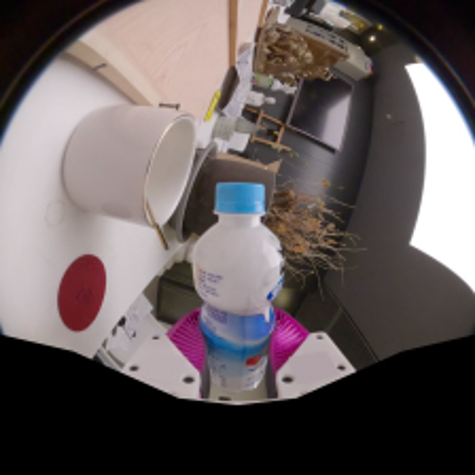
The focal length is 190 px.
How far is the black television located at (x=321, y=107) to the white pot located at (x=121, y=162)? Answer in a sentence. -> The vector from the black television located at (x=321, y=107) to the white pot located at (x=121, y=162) has a length of 3031 mm.
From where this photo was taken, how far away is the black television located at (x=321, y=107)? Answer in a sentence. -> The black television located at (x=321, y=107) is at a depth of 2046 mm.
